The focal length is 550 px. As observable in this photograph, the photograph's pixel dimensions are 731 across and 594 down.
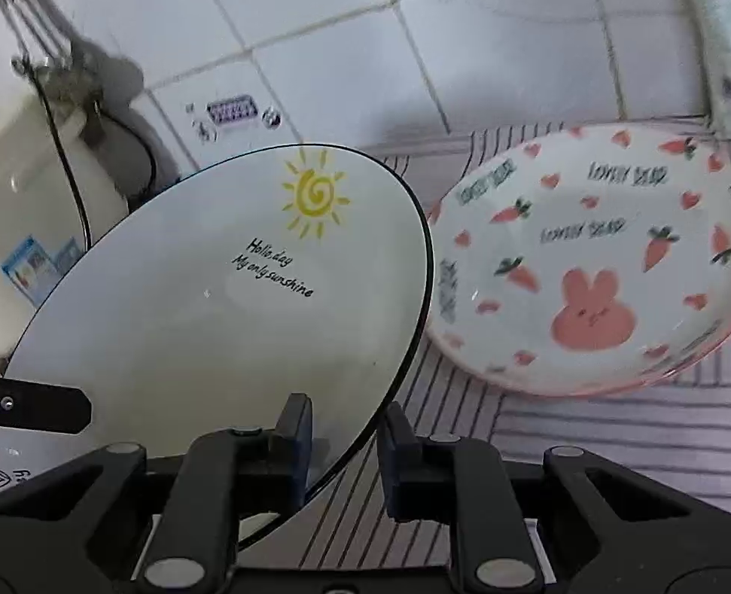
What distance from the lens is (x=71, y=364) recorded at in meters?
0.212

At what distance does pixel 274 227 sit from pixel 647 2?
0.304 metres

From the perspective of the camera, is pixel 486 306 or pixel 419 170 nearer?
pixel 486 306

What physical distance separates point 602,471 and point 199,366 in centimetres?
16.2

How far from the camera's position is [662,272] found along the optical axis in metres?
0.270

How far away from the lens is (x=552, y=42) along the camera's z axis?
0.369 meters

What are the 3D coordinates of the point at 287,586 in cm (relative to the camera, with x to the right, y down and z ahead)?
(-0.8, 3.3, 5.7)

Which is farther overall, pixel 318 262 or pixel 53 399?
pixel 318 262

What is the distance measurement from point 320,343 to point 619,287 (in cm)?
17.5

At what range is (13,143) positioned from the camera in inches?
18.02

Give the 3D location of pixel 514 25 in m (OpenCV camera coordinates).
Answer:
(0.112, -0.200, 0.370)

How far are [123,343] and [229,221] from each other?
0.232 ft

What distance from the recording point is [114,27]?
49.1cm

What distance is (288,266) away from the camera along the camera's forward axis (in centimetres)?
22.0

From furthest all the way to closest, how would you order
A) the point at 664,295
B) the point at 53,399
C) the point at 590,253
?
1. the point at 590,253
2. the point at 664,295
3. the point at 53,399

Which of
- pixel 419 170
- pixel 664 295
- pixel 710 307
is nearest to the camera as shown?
pixel 710 307

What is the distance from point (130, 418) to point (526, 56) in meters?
0.366

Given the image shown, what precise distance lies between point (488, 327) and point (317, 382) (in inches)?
5.59

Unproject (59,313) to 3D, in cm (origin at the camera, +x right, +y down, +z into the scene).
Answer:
(-13.7, 0.8, 22.4)

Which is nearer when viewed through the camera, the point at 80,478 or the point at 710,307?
the point at 80,478

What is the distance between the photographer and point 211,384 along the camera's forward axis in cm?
20.0

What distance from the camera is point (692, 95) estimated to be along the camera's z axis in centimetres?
34.8

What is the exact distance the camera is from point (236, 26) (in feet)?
1.480
